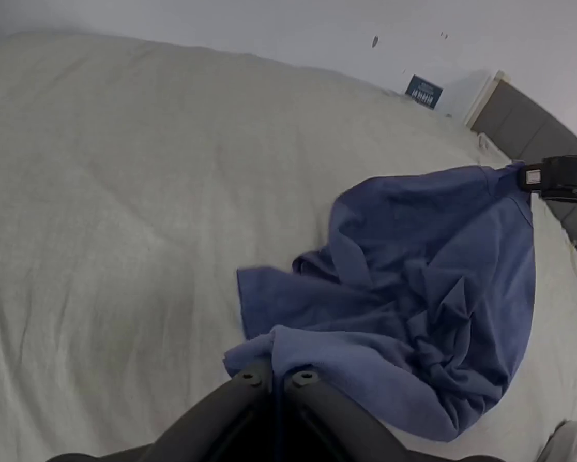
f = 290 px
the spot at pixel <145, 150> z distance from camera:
357 millimeters
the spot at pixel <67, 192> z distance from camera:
270 millimeters
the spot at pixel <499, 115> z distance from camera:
974 millimeters
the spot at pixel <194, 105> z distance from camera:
481 millimeters
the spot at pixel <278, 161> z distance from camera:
437 millimeters
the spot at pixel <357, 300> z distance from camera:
271 millimeters
